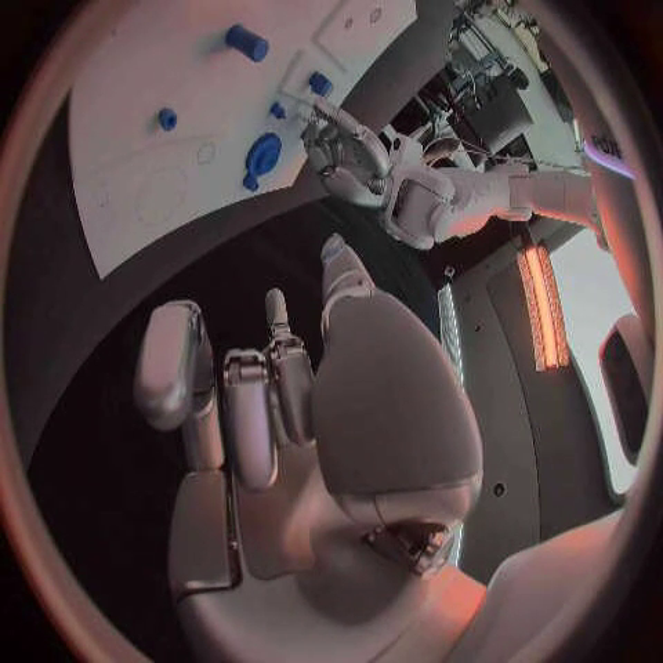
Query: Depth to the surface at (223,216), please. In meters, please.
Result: 0.272 m.
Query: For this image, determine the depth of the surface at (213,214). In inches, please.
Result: 9.7 in.
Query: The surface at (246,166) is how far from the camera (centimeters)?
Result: 21.6 cm.
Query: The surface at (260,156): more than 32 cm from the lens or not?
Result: No.
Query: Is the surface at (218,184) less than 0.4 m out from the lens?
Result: Yes.
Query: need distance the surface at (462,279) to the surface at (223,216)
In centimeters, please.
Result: 299.6 cm.
